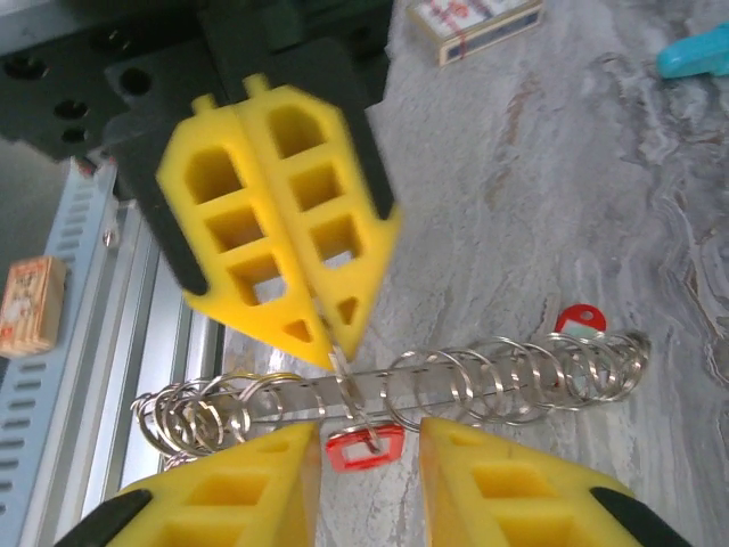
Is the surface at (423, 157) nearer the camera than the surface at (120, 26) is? No
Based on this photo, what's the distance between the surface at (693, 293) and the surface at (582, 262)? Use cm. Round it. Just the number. 6
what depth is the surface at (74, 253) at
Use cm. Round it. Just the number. 31
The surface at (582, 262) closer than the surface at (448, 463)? No
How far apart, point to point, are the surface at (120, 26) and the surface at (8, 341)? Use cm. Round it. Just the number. 25
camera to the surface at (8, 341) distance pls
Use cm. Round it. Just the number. 26
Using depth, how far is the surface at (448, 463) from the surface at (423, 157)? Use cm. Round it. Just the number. 25
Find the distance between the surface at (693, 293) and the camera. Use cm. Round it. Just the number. 23
